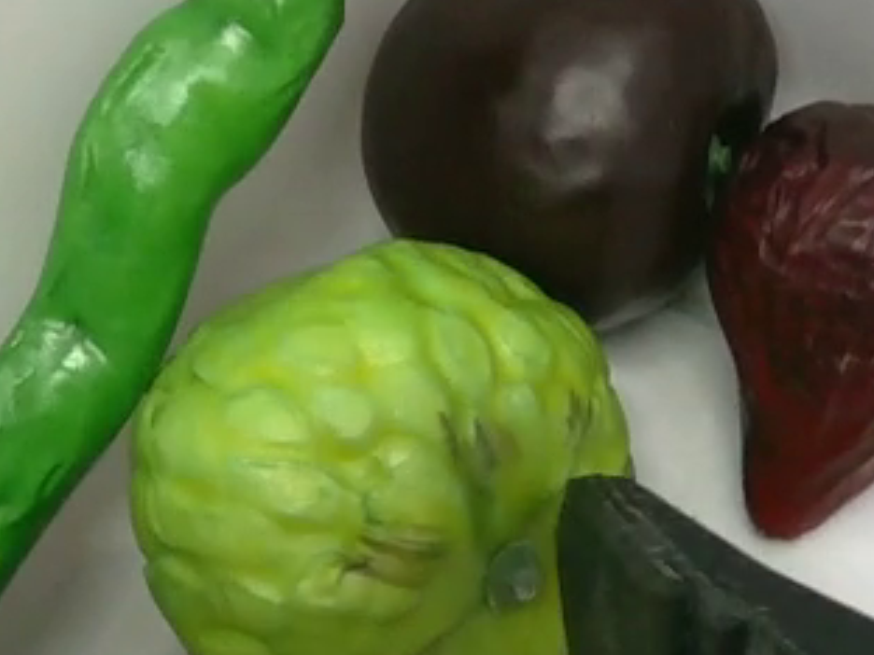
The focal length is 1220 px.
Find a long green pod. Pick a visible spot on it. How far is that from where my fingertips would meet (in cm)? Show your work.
Where the fingertips would meet: at (267, 497), depth ≈ 14.9 cm
Long green pod: at (189, 113), depth ≈ 15.6 cm
Ahead = object depth - fingertip depth = 15.6 - 14.9 = 0.7 cm
Right of the fingertips ≈ -1.0 cm
Down from the fingertips ≈ -4.8 cm
Total distance = sqrt(ahead^2 + right^2 + down^2) = sqrt(0.7^2 + (-1.0)^2 + (-4.8)^2) = 5.0 cm
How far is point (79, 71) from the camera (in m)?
0.161
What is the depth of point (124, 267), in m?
0.161
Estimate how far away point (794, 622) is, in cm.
9.3
